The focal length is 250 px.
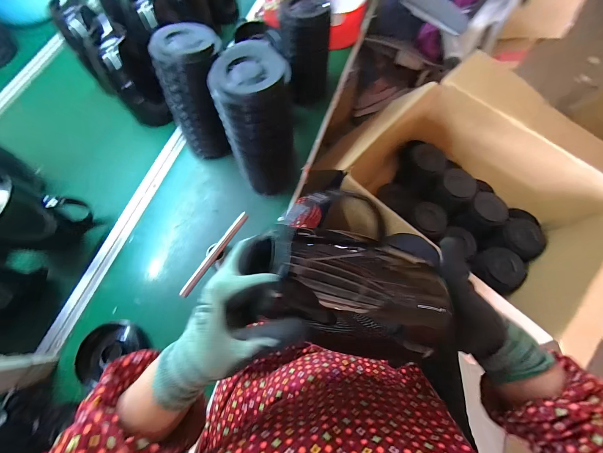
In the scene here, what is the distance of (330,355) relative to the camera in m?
0.38

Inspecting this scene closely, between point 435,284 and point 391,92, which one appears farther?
point 391,92

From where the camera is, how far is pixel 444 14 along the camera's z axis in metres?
0.94

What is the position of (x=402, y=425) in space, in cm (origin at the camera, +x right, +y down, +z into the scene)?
(10.1, 19.7, 25.3)

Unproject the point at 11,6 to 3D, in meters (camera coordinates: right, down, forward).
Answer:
(-0.892, -0.677, 0.782)

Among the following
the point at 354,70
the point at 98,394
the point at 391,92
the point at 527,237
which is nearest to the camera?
the point at 98,394

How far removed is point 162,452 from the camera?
8.71 inches

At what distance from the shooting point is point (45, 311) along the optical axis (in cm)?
59.9

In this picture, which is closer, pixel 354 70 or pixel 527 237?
pixel 527 237

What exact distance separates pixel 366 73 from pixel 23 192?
1622mm

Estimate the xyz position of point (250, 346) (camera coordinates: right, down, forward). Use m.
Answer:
(-0.041, 0.096, 0.204)

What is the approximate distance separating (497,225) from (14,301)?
1.30m

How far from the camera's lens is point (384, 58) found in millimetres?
1465

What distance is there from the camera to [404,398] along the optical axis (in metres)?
0.29

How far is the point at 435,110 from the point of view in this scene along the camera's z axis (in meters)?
0.84

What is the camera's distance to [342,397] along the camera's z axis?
27.9 cm

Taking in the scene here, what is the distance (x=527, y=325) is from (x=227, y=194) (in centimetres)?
73.5

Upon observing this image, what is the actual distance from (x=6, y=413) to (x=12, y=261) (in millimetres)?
279

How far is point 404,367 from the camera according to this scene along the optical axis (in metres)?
0.40

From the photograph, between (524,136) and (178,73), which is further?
(524,136)

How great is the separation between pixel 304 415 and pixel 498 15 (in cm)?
130.4

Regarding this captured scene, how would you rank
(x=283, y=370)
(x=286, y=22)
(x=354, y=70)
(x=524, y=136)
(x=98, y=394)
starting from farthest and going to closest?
(x=354, y=70), (x=524, y=136), (x=286, y=22), (x=283, y=370), (x=98, y=394)

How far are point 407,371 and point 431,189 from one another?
66.2 centimetres
